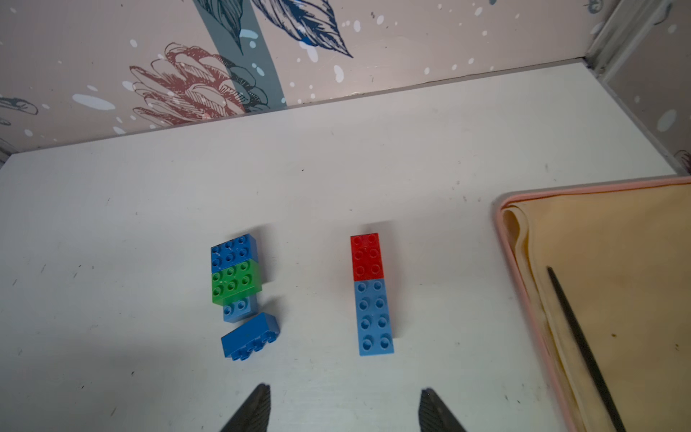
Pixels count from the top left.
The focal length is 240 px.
Prompt: Which one is farther, camera-wise: the long light blue brick at pixel (x=375, y=318) or the light blue base brick at pixel (x=238, y=307)?
Response: light blue base brick

Prompt: Roughly how far is the light blue base brick at pixel (x=238, y=307) from the long light blue brick at pixel (x=375, y=318) in the actual scene (cm)? Digits only.
Response: 15.2

Prompt: Please check if the long light blue brick at pixel (x=375, y=318)'s width goes beyond 6 cm. (Y/N)
Response: N

